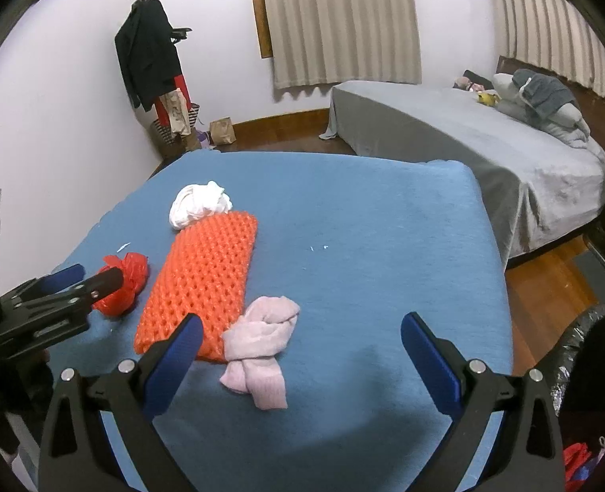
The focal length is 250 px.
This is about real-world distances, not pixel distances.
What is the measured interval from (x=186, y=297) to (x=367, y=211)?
0.189 meters

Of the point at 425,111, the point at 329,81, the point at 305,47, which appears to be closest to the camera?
the point at 425,111

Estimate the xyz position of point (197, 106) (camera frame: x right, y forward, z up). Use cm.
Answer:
(-84.2, 158.6, 111.4)

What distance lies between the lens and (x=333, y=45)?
168.9cm

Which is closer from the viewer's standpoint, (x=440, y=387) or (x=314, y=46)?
(x=440, y=387)

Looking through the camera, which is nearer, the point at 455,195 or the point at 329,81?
the point at 455,195

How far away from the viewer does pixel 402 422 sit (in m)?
0.102

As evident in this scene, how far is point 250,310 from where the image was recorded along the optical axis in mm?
138

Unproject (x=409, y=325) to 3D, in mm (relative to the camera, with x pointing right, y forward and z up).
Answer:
(50, 102, -37)

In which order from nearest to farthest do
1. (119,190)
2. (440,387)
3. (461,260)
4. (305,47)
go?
(440,387) < (461,260) < (119,190) < (305,47)

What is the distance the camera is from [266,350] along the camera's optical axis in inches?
4.75

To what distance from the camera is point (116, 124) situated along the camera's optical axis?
1005mm

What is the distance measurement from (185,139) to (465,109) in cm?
184.3

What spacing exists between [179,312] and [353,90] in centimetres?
168.0

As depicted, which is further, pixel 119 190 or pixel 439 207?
pixel 119 190

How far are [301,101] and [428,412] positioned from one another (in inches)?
98.88

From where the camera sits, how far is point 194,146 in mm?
1763

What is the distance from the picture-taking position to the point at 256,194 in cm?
29.9

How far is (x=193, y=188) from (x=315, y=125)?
2.287m

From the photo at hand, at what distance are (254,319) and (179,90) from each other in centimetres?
173.8

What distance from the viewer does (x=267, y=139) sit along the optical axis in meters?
2.095

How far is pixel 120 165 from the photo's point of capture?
3.571ft

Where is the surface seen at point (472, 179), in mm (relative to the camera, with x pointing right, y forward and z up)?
(267, 304, 106)
